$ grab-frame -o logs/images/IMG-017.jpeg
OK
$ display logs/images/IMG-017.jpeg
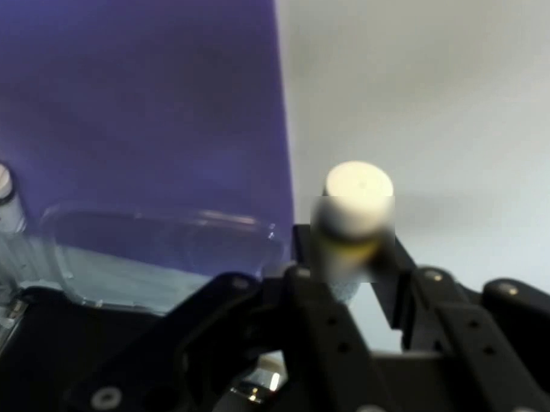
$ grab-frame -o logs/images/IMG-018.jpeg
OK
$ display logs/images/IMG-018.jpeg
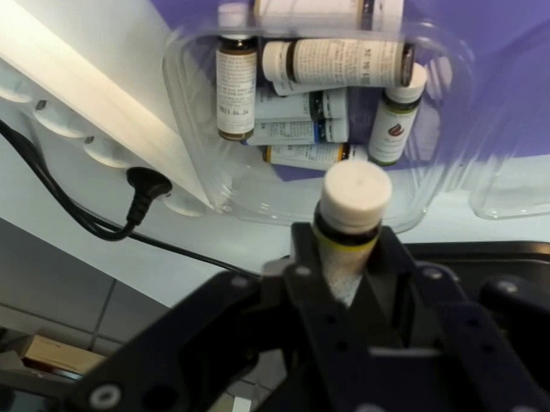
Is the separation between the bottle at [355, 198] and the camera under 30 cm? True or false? True
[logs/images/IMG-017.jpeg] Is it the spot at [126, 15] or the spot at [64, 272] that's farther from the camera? The spot at [64, 272]
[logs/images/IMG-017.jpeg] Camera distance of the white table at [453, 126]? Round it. 18 cm
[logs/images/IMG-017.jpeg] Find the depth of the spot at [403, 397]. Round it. 9 cm
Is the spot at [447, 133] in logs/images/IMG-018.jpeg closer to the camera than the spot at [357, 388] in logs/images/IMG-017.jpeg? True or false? False
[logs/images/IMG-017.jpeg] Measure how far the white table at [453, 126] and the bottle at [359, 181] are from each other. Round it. 6 cm
